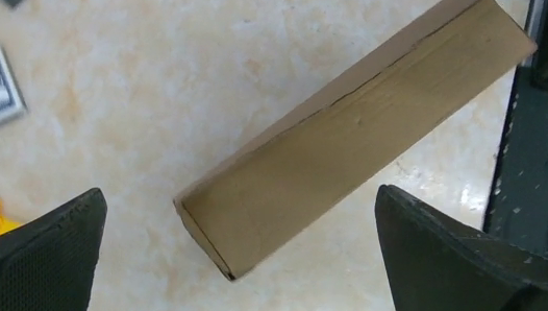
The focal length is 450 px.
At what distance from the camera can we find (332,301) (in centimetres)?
44.1

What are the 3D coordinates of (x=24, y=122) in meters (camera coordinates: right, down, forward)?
(-0.271, -0.035, 0.468)

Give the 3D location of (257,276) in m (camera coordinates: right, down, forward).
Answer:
(-0.017, 0.117, 0.442)

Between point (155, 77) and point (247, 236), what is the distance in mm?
285

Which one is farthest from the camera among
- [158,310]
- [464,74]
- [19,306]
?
[158,310]

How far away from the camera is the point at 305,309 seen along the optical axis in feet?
1.434

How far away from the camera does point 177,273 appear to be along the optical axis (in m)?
0.438

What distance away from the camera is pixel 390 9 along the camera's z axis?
20.81 inches

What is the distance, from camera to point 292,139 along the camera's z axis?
27.9 cm

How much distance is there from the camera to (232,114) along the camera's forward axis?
485mm

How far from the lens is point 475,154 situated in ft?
1.601

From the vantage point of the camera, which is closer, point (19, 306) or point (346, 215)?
point (19, 306)

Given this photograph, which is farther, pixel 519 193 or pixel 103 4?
pixel 103 4

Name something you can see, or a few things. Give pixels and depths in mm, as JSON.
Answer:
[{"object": "paper box", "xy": [356, 139], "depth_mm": 289}]

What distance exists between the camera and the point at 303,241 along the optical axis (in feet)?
1.487

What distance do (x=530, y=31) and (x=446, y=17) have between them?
0.293 meters

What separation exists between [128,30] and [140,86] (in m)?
0.072

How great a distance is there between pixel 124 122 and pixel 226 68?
0.127m
